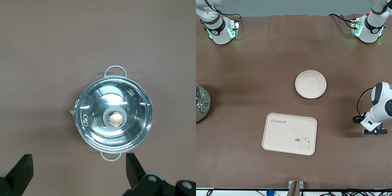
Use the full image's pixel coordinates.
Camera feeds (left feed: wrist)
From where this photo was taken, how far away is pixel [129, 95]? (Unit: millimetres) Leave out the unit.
542
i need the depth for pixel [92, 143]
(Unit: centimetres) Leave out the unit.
51.4
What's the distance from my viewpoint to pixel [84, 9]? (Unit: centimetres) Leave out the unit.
59.4
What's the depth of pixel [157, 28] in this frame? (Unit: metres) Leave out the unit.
0.606
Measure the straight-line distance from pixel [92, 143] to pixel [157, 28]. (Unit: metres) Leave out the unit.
0.485
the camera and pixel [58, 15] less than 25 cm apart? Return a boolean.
false
